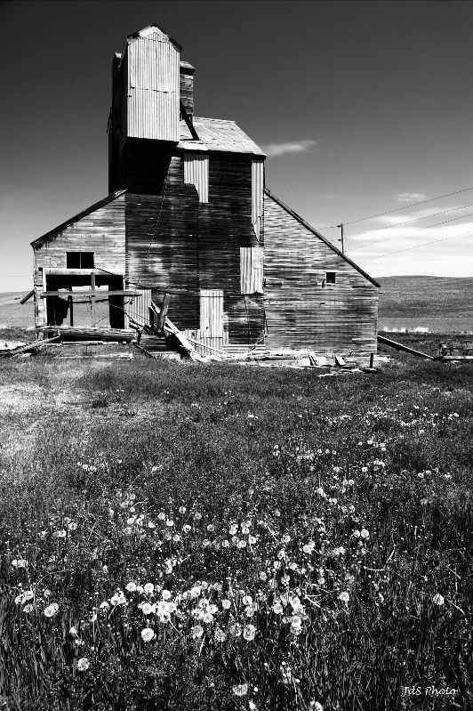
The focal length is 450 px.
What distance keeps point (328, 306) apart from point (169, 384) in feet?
58.6

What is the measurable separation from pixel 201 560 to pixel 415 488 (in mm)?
2974

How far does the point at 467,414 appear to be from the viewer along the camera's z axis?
1023 centimetres

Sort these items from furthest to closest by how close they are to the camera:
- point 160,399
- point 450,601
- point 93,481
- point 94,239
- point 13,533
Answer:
point 94,239, point 160,399, point 93,481, point 13,533, point 450,601

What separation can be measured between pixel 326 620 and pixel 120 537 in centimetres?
191

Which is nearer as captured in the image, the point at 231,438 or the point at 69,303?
the point at 231,438

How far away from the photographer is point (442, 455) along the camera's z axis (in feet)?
22.1

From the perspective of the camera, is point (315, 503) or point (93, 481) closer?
point (315, 503)

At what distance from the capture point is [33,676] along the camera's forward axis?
2160 mm

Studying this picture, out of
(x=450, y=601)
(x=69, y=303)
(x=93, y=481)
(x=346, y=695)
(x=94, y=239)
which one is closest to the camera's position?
(x=346, y=695)

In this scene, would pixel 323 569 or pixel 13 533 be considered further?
pixel 13 533

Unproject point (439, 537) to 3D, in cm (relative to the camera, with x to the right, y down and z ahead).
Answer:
(181, 162, 401)

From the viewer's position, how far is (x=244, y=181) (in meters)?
28.2

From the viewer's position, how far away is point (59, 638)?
2.47 m

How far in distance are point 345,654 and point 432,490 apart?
3.40m

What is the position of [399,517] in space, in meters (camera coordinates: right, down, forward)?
(1.58, 1.57, 4.36)

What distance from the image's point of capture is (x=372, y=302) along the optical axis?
101 feet

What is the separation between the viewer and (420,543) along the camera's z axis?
3795 millimetres

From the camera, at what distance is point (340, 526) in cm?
410

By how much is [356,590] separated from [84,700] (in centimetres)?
174

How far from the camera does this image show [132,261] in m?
26.1

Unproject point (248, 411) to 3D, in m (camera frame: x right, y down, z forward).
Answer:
(0.30, 1.39, 11.14)

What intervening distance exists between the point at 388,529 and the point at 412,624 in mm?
1364
